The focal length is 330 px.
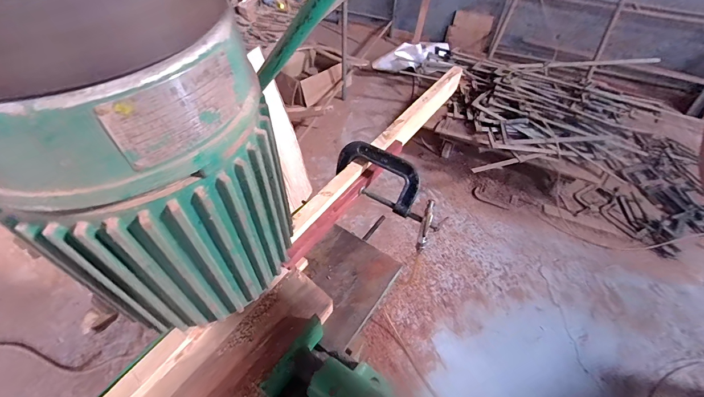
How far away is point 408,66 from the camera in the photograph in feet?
8.06

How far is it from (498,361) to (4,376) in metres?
1.88

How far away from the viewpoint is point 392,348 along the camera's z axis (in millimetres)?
1322

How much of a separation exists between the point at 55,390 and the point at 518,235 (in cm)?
208.2

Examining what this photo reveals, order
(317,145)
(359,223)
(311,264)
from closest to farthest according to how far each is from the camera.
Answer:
(311,264)
(359,223)
(317,145)

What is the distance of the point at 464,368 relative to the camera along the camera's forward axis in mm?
1303

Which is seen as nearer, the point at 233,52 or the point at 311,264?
the point at 233,52

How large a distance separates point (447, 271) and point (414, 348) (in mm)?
410

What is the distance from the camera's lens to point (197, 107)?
0.615 ft

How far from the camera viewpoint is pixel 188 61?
17.5 cm

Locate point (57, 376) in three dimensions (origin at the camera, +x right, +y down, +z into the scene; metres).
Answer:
(-1.114, 0.674, 1.243)

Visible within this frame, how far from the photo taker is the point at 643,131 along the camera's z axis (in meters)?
2.07

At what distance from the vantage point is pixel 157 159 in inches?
7.24

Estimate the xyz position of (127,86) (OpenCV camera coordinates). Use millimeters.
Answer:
(-107, -53, 157)

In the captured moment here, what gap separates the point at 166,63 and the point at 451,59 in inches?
99.59

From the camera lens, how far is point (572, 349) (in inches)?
53.10

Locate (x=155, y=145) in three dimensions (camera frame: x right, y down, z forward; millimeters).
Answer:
(-107, -29, 179)

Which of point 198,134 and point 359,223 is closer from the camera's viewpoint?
point 198,134

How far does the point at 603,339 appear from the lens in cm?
137.3

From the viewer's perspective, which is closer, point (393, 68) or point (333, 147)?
point (333, 147)

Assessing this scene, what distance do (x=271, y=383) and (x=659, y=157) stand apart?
8.369ft

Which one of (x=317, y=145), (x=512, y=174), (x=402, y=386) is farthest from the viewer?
(x=317, y=145)

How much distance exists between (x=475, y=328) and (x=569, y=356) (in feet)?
1.22
